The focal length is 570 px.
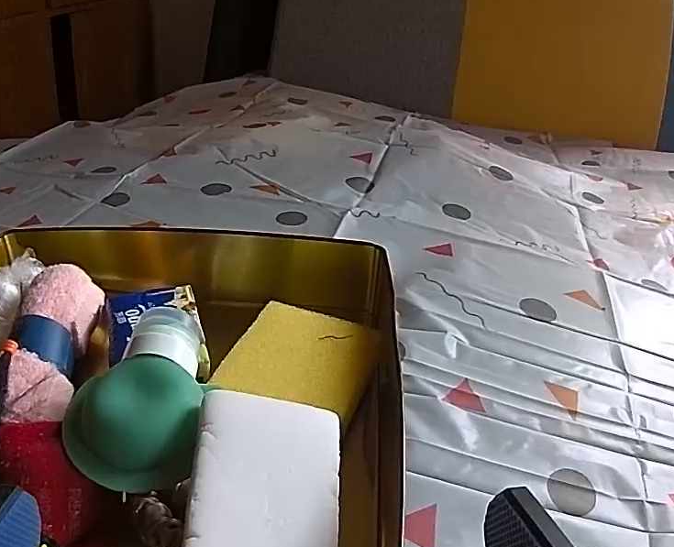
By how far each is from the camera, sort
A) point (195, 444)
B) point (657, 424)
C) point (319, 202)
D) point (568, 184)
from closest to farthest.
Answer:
1. point (195, 444)
2. point (657, 424)
3. point (319, 202)
4. point (568, 184)

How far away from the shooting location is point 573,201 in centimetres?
64.5

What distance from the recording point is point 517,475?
273 millimetres

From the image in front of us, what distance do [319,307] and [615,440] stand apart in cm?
21.3

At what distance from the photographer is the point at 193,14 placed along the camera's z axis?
1.390 m

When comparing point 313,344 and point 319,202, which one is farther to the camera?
point 319,202

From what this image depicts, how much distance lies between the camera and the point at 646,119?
33.77 inches

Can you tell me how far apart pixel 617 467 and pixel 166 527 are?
0.811 ft

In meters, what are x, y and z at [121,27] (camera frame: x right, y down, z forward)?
(-0.535, -0.654, 1.291)

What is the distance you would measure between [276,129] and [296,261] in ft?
1.144

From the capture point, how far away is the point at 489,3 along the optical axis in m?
0.907

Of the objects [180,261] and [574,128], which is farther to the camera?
[574,128]

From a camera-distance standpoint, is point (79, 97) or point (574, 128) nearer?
point (574, 128)

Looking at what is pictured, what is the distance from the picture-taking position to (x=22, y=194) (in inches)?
21.10

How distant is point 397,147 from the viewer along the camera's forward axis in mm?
655

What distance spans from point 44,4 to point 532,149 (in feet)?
3.449

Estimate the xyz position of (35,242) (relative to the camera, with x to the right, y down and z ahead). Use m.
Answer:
(-0.215, -0.026, 0.365)

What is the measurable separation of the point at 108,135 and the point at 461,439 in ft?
2.070

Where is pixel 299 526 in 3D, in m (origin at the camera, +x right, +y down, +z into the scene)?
(-0.012, 0.091, 0.188)

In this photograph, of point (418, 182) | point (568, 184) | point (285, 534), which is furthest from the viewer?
point (568, 184)

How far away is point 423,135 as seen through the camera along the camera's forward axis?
2.258 feet

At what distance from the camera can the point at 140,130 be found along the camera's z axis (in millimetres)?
739

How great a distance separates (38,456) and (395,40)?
961 millimetres
